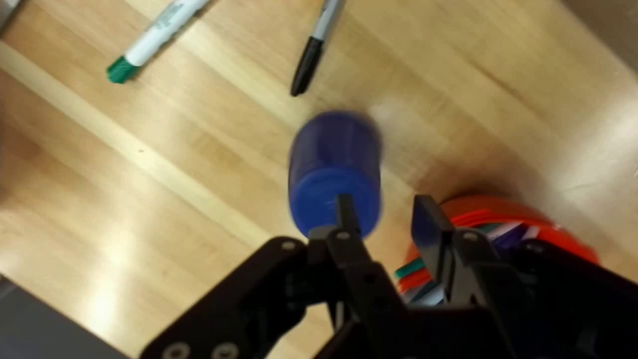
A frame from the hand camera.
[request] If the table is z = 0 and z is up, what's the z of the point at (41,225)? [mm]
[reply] 0
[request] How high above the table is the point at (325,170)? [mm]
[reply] 97
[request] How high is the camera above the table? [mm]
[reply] 316
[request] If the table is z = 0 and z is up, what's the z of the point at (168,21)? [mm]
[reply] 16
